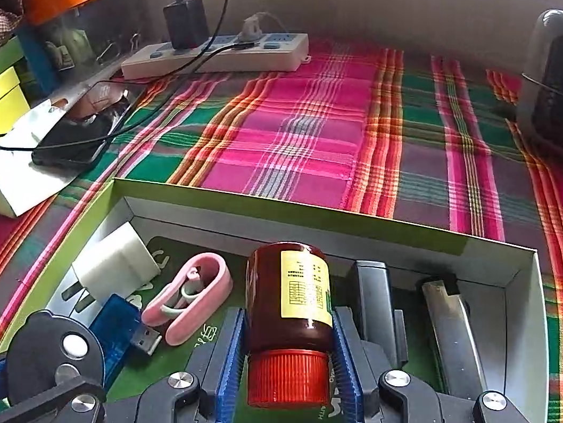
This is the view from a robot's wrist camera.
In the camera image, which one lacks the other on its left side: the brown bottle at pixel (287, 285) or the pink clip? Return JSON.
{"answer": "the pink clip"}
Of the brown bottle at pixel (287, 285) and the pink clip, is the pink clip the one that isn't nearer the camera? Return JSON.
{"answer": "yes"}
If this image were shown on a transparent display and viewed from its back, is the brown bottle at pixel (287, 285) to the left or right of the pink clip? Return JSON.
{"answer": "left"}
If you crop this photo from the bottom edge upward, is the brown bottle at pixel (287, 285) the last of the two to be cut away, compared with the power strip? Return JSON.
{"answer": "no"}
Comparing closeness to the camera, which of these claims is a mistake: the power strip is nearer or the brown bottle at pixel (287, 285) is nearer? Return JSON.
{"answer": "the power strip is nearer"}
